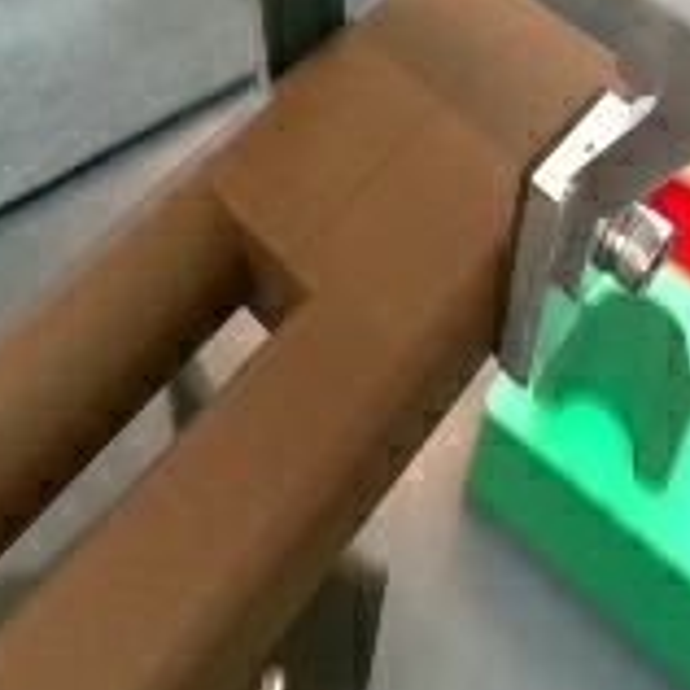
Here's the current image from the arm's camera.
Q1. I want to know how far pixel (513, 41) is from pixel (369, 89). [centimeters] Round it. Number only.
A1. 3

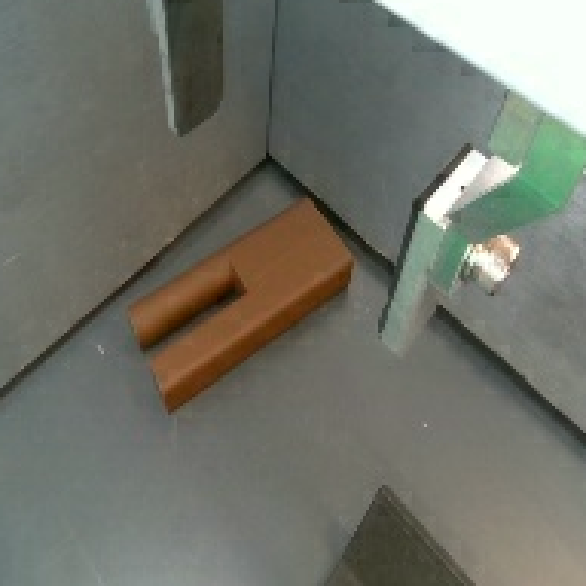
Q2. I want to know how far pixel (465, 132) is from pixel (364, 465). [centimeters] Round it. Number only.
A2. 19

